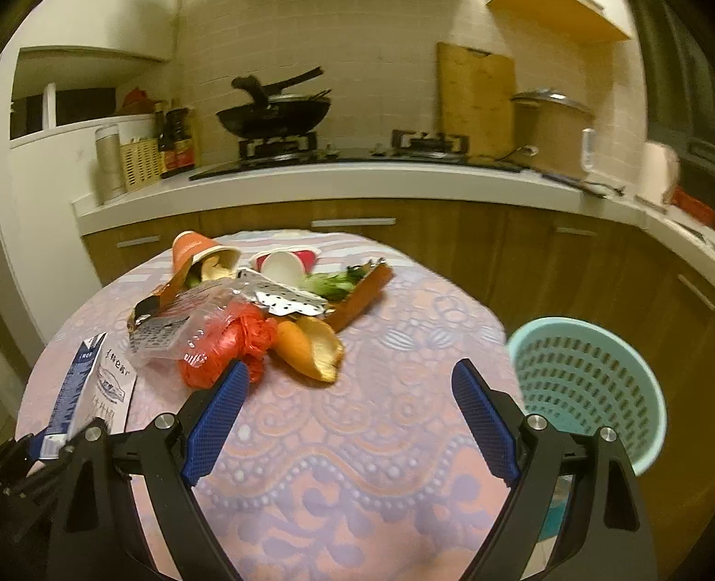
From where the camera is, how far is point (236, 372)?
0.327 ft

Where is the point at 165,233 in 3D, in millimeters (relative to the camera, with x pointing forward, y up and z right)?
(481, 117, -393)

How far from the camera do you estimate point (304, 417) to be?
0.189 metres

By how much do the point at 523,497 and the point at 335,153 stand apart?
60.0cm

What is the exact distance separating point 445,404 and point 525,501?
15.8cm

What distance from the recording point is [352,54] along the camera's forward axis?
74.0 cm

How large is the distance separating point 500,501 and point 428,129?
1057mm

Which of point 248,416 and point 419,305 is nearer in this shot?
point 248,416

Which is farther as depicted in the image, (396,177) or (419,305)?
(396,177)

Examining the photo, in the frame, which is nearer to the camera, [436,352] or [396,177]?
[436,352]

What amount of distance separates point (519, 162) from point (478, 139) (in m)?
0.274

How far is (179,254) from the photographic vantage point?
317mm

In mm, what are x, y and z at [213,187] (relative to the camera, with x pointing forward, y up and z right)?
(434, 183, -254)

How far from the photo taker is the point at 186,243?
33.1 centimetres

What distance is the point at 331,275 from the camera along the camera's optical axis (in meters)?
0.286

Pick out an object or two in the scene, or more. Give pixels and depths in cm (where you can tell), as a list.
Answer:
- wok [275,114]: 53.4 cm
- turquoise perforated basket [590,387]
- white counter [354,184]: 44.5 cm
- peel [322,350]: 22.7 cm
- white cup [285,267]: 30.8 cm

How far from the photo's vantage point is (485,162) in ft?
1.797

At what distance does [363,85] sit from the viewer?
80.7 centimetres
